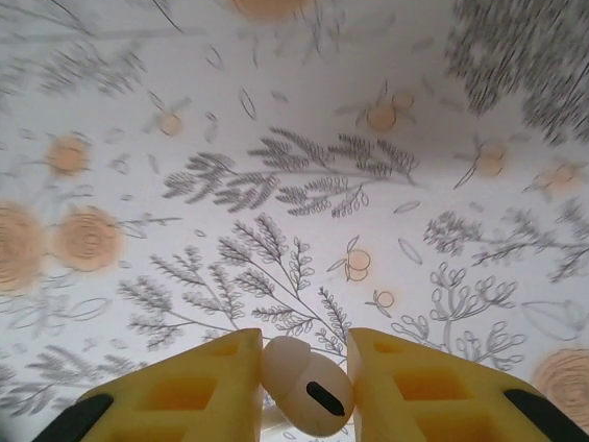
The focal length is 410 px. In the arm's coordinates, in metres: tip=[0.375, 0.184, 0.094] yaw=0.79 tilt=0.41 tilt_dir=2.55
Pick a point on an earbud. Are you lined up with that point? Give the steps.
Earbud: pixel (309, 386)
Spot straight below the gripper: (306, 347)
Offset right in the picture ≈ 0.001 m
Offset up in the picture ≈ -0.003 m
Picture right, in the arm's axes = (cos(yaw), sin(yaw)) = (cos(0.79), sin(0.79)) = (0.704, 0.710)
Picture up, in the arm's axes = (-sin(yaw), cos(yaw)) = (-0.710, 0.704)
Move = offset right · picture right + offset up · picture up = 0.001 · (0.704, 0.710) + (-0.003) · (-0.710, 0.704) = (0.003, -0.001) m
Target = tip + move = (0.375, 0.184) + (0.003, -0.001) = (0.378, 0.183) m
Length of the move = √(0.003² + (-0.001)²) = 0.003 m
Lined up (within 0.02 m)? 0.003 < 0.02, so yes
